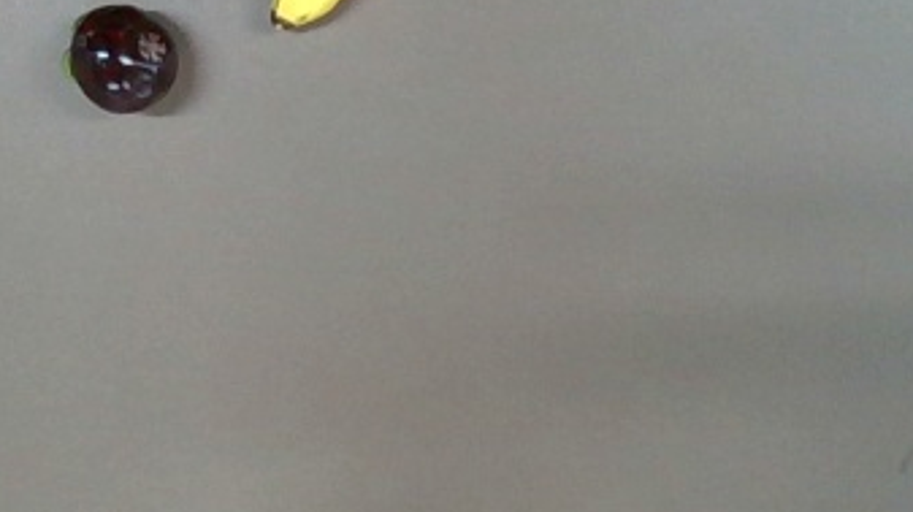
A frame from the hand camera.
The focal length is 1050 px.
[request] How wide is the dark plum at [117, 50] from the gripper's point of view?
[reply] 5.9cm
